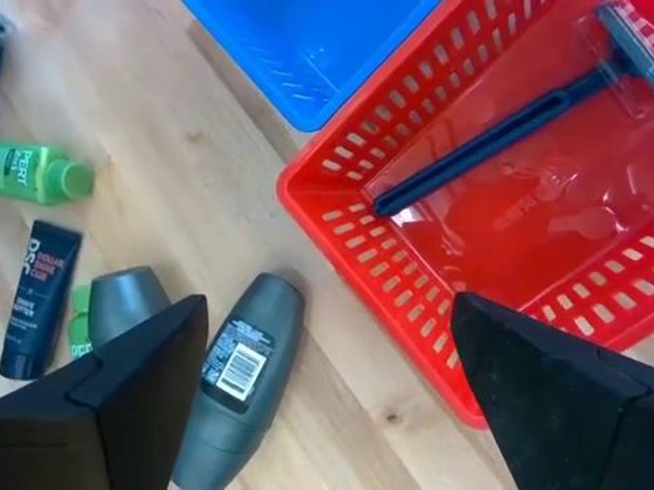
**Question:** which way from the black tube at (37, 300) is the gripper in the image, left or right?
**Answer:** right

**Question:** Express, in the camera's frame, the shift needed to bring the black tube at (37, 300) to the location of the grey bottle at (239, 368): left/right, up/down, forward/back. (in cm) A rough figure will do. Count right and up and forward as positive.
**Answer:** (+14, -2, -8)

